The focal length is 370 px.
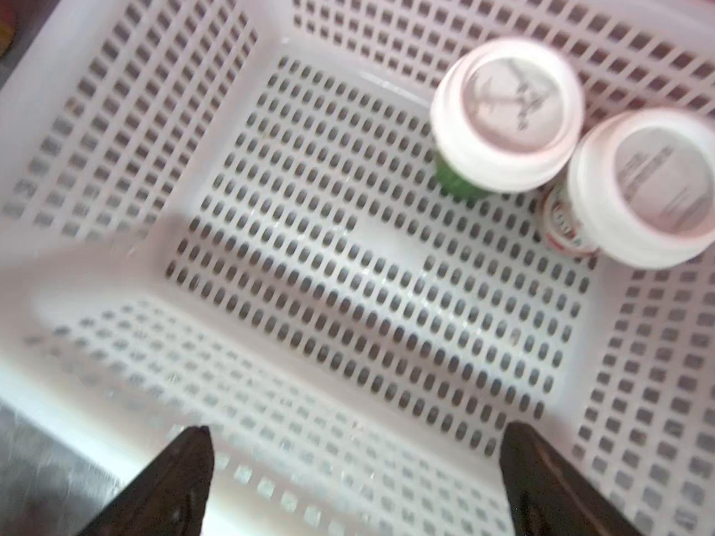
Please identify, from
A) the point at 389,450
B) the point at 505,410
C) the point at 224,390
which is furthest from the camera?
the point at 505,410

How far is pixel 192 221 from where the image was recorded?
25.1 cm

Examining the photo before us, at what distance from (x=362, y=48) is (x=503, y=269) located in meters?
0.168

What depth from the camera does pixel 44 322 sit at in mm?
169

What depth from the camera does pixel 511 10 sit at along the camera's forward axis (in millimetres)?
186

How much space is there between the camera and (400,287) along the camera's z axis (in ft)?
0.804

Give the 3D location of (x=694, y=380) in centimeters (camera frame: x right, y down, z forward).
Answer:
(15.9, 4.9, 18.3)

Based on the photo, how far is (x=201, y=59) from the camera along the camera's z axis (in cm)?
21.8

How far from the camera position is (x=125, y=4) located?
169 mm

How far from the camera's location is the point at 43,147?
165mm

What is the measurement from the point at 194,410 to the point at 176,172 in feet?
0.468

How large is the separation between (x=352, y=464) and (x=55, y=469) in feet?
0.648

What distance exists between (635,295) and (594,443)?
0.275 feet

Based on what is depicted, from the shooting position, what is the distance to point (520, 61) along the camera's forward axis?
0.179 meters

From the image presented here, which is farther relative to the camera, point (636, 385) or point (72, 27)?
point (636, 385)

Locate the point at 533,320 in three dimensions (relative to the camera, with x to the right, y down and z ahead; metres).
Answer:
(0.115, 0.031, 0.248)

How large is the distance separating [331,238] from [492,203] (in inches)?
4.35

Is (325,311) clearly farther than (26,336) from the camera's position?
Yes

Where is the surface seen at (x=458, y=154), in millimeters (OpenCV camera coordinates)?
(49, -52, 181)

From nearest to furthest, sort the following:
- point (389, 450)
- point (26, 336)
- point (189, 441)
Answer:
point (189, 441) < point (26, 336) < point (389, 450)

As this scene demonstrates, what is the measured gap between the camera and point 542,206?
9.18 inches

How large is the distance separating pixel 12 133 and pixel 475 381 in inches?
10.51

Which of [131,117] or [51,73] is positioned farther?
[131,117]
